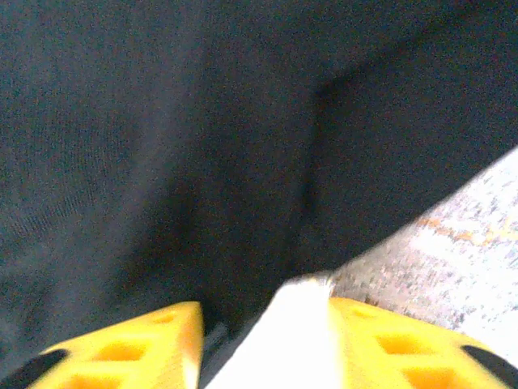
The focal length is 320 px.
Compared with the fingertips, the black cloth at 207,151 sits off to the side by 17 mm left.
The up/down offset of the black cloth at 207,151 from the tool axis, in the end effector's frame, is 43 mm up.
The approach-axis offset between the TCP and the black cloth at 207,151 is 22 mm.
